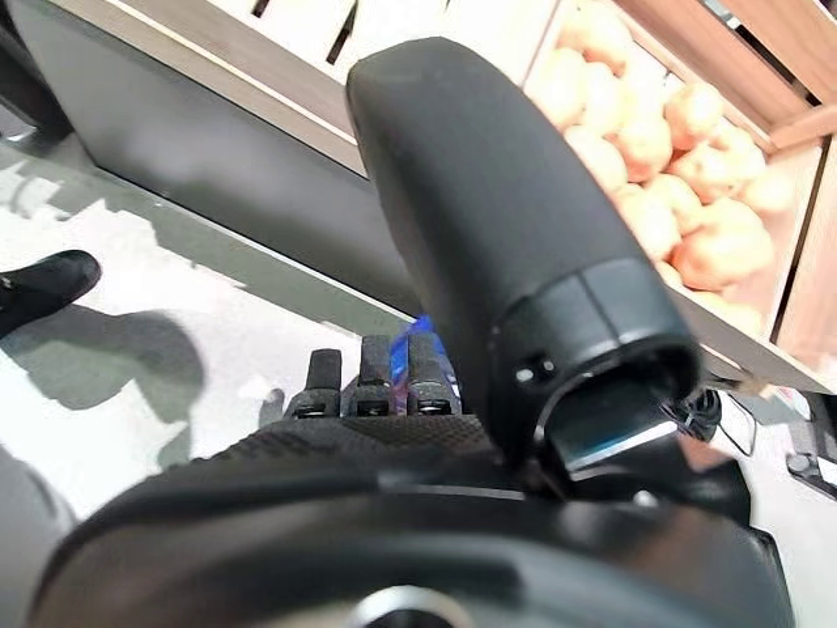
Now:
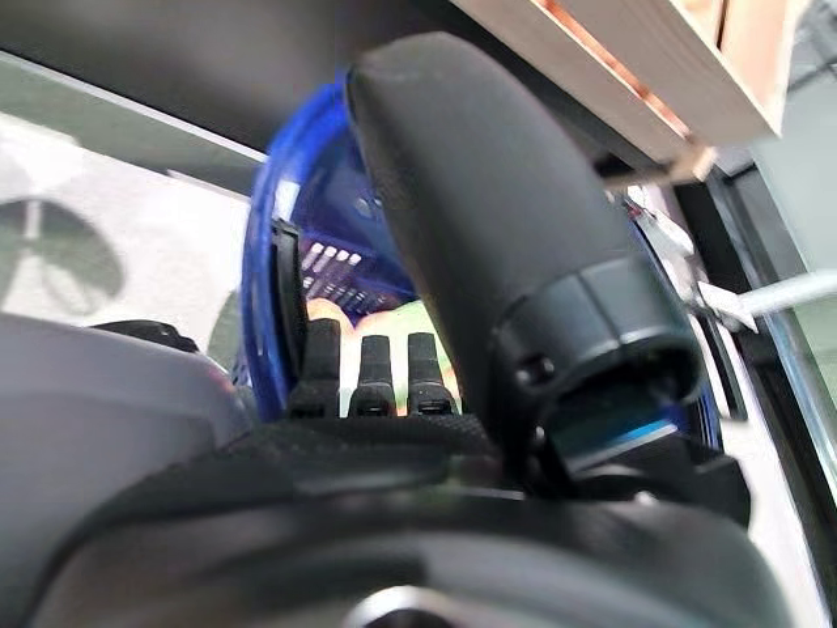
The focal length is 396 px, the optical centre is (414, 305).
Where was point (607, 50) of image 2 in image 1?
hidden
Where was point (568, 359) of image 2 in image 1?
on the gripper
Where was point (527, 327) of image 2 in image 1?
on the gripper
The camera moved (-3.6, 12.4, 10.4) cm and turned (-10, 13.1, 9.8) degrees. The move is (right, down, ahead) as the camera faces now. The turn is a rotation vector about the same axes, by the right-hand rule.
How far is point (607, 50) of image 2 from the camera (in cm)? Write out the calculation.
Same point in image 1: hidden, so can't triangulate
Depth by eye ≈ 35.5 cm
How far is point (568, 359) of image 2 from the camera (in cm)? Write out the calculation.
Same point in image 1: it moves with the camera, so can't triangulate
Depth by eye ≈ 5.0 cm
